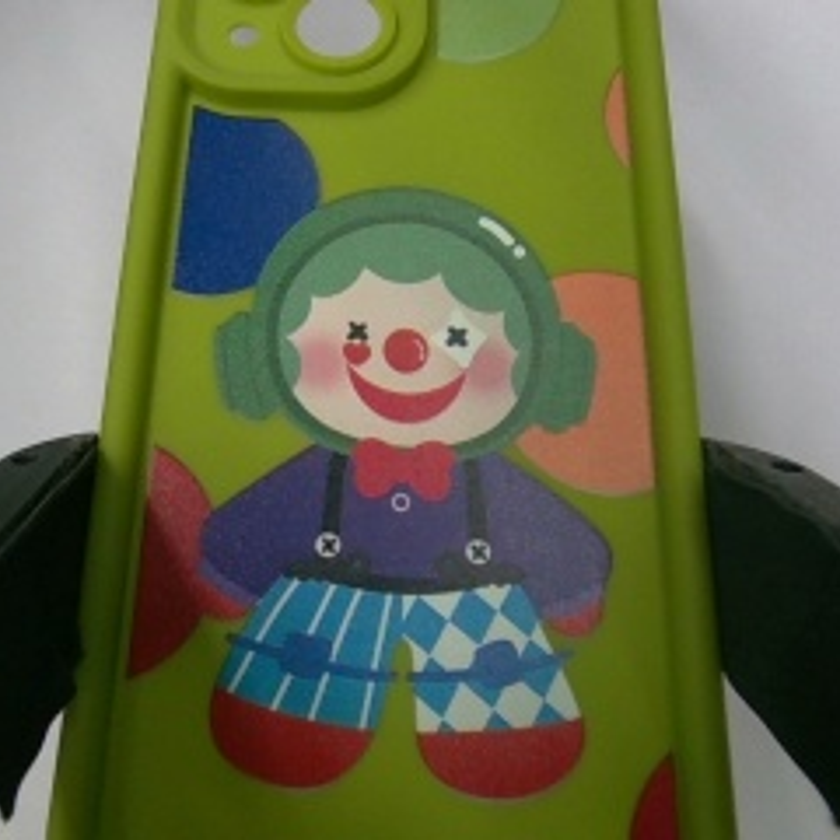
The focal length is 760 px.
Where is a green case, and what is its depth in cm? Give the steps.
Position in the image: (400, 642)
Edges: (106, 420), (694, 420)
Apparent size = 694 - 106 = 588 px
True size ≈ 6.6 cm
Distance from the camera = focal length * true size / apparent size = 760 * 6.6 / 588 = 8.5 cm
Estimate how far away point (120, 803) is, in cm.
7.9
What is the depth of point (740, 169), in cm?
19.2
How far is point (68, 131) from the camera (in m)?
0.214
